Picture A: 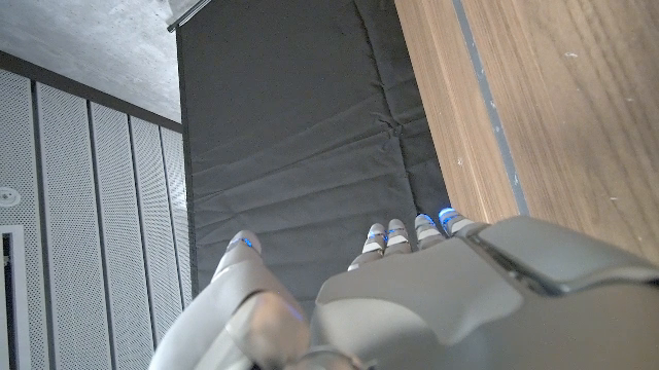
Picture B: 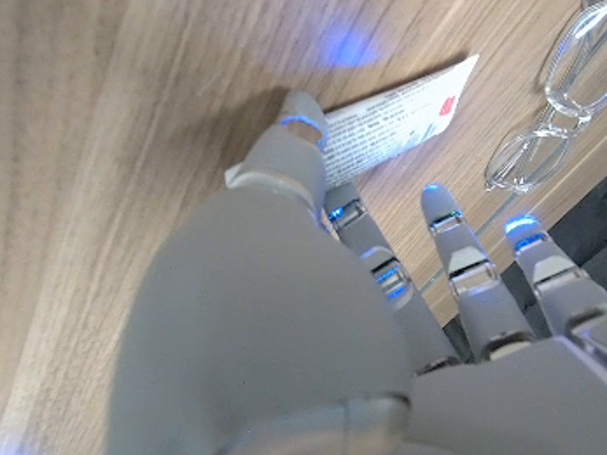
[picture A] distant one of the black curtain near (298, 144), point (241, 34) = point (241, 34)
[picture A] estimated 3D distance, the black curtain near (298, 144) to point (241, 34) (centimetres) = 50.0
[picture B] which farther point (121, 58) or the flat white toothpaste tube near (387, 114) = flat white toothpaste tube near (387, 114)
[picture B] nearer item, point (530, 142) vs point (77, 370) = point (77, 370)
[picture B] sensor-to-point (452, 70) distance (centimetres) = 17.6
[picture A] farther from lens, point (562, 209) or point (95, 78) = point (95, 78)
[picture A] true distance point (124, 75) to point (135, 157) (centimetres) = 43.5
